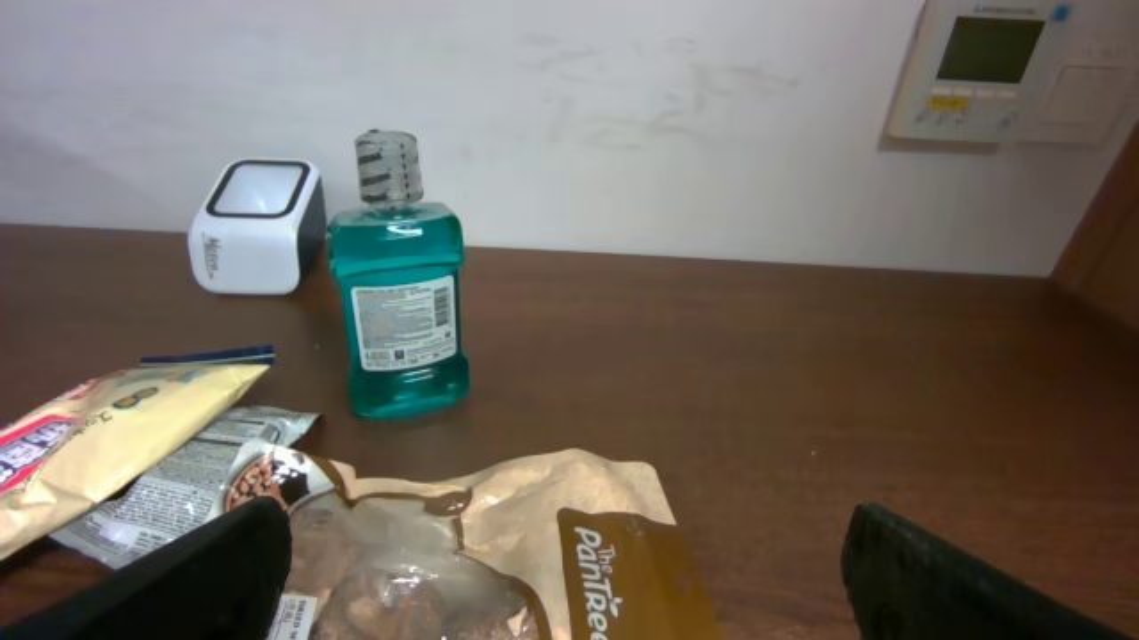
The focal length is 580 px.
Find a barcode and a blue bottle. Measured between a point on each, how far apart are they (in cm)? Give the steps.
Barcode: at (440, 292), depth ≈ 34.3 cm
Blue bottle: at (397, 249), depth ≈ 31.8 cm
Difference across the image ≈ 2.9 cm
Depth difference = 34.3 - 31.8 = 2.5 cm
Total distance = √(difference across the image² + depth difference²) = √(2.9² + 2.5²) = 3.8 cm
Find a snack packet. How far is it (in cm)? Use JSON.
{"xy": [96, 436], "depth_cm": 26.9}
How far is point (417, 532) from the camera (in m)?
0.262
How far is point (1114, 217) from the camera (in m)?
0.597
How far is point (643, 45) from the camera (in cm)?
53.9
